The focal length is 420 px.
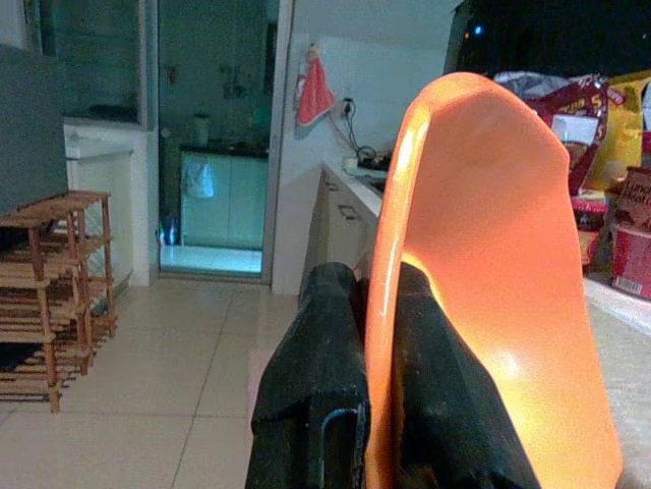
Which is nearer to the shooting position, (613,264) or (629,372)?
(629,372)

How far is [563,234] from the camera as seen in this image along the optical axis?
0.563 ft

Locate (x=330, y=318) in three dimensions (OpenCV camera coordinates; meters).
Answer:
(0.000, 0.013, 0.071)

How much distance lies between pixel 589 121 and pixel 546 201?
50.6 centimetres

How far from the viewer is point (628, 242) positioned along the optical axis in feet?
1.766

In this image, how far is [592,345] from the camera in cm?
18.3

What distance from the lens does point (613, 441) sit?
175 mm

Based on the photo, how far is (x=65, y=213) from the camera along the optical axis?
3.794 feet

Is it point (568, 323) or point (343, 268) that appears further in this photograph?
point (568, 323)

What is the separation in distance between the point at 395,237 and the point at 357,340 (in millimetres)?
18

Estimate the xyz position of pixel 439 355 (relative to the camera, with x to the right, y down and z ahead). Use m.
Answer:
(0.017, 0.017, 0.064)

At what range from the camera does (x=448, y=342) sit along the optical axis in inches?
2.64

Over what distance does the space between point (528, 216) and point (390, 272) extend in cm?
12.4

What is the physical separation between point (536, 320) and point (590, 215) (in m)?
0.462

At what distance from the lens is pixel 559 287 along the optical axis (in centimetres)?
18.1

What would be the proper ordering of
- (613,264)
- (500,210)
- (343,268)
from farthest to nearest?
1. (613,264)
2. (500,210)
3. (343,268)

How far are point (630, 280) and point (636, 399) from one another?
0.304 meters

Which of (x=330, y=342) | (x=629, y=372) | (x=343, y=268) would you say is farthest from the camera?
(x=629, y=372)

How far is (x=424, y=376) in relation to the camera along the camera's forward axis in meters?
0.061

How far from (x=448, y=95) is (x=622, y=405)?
29.9 cm

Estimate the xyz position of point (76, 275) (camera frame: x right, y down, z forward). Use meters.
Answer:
(-0.749, 0.094, 1.234)

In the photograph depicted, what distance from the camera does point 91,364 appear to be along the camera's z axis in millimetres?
1406

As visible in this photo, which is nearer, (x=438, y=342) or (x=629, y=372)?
(x=438, y=342)
